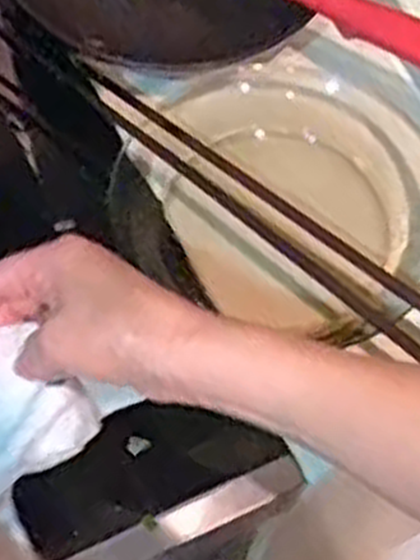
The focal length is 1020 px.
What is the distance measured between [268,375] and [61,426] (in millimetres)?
122

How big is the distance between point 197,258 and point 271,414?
7.91 inches

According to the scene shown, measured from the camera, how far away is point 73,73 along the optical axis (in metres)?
0.62

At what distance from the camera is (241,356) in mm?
413

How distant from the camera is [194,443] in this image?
21.85 inches

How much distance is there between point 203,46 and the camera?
671mm

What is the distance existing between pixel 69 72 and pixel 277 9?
0.14 meters

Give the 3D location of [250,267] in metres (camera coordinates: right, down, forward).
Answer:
(0.024, -0.007, 0.597)

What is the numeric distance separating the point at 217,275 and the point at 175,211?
48 millimetres

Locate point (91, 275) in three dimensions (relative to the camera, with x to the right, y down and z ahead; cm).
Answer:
(-5.2, -0.2, 44.1)

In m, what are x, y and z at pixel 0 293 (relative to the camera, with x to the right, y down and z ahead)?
(-0.097, 0.006, 0.469)

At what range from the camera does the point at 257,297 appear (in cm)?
59.2

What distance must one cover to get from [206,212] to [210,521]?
18.3cm

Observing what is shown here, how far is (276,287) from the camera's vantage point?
59.0 centimetres

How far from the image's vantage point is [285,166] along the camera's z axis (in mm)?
628

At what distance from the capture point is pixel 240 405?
422 mm

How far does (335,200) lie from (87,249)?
0.21m

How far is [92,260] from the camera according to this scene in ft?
1.49
